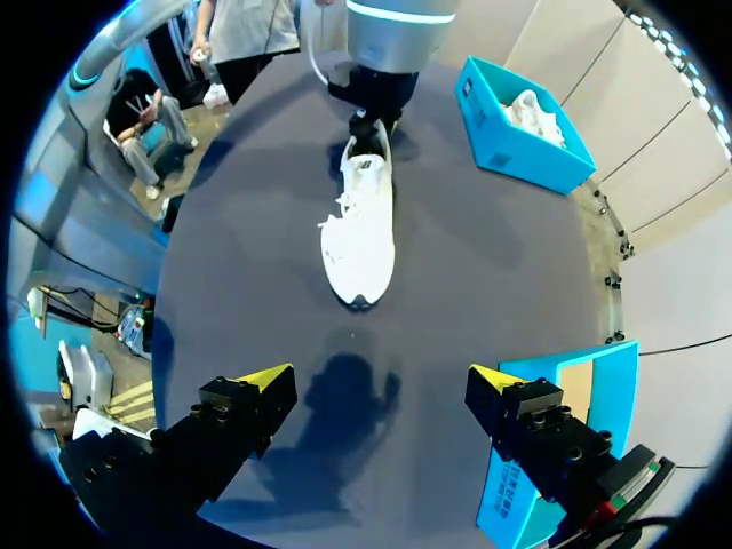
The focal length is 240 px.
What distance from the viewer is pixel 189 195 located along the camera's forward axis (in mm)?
372

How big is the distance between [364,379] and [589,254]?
2.043 ft

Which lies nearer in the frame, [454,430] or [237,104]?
[454,430]

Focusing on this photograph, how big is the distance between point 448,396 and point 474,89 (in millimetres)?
678

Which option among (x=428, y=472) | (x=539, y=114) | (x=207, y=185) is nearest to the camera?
(x=428, y=472)

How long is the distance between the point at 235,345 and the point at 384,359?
0.781 ft

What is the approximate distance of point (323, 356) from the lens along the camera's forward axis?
336mm

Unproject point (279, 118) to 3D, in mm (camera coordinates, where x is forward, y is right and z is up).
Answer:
(446, -249, 394)

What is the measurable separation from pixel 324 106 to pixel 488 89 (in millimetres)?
391

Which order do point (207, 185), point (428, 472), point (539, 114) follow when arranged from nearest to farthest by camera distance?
1. point (428, 472)
2. point (207, 185)
3. point (539, 114)

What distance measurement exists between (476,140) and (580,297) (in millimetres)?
439

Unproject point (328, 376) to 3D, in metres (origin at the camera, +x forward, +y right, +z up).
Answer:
(0.329, -0.079, -0.140)

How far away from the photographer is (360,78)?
0.205 meters

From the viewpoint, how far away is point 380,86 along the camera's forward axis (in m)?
0.210

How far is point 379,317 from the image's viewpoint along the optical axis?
14.18 inches

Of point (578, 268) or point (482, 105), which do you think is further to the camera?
point (578, 268)

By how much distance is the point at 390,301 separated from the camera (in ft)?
1.209

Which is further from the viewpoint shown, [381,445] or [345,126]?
[345,126]

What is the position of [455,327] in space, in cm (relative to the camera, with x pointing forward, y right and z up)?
(37.0, 11.7, -7.4)

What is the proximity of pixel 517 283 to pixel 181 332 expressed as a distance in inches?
24.52

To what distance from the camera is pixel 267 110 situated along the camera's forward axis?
1.484 feet

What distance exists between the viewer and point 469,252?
40.7cm

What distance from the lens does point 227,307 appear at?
0.333m
